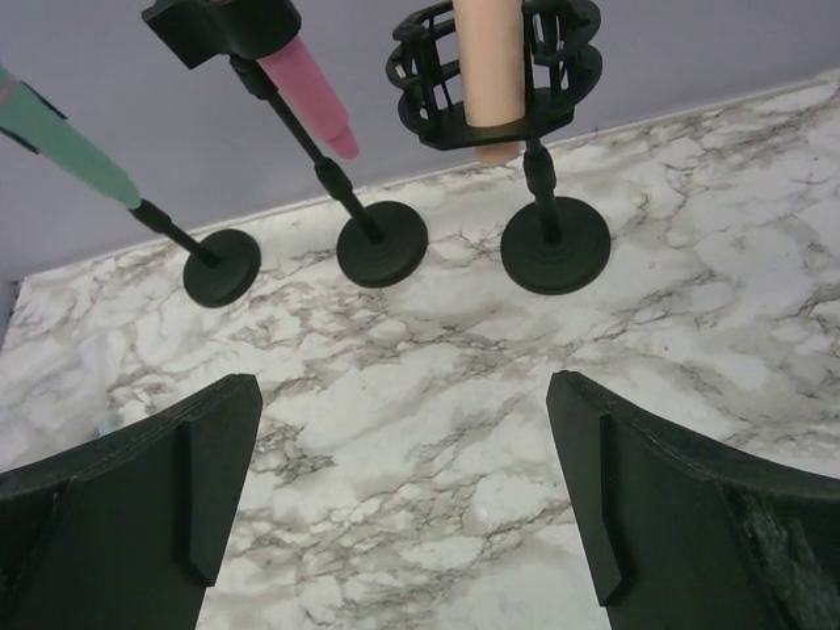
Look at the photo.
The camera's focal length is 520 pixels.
Prompt: From the camera's point of view, does the pink microphone @ 295,72 need to move closer or farther to get to the green microphone @ 223,265?
Response: farther

Prompt: To get to the beige microphone @ 488,25 in this view, which way must the pink microphone @ 295,72 slide, left or right?
Response: right

Prompt: The green microphone @ 223,265: which way does the beige microphone @ 488,25 have to move to get there, right or left?
Response: left

Prompt: Seen from the camera, does the green microphone @ 223,265 appear closer or farther than the beige microphone @ 488,25?
Response: farther

Prompt: is a 7.7 centimetres opening between the fingers too small for the pink microphone @ 295,72? True or false?
Response: false

Prompt: To reach the green microphone @ 223,265, which vertical direction in the picture must the pink microphone @ 295,72 travel?
Response: down

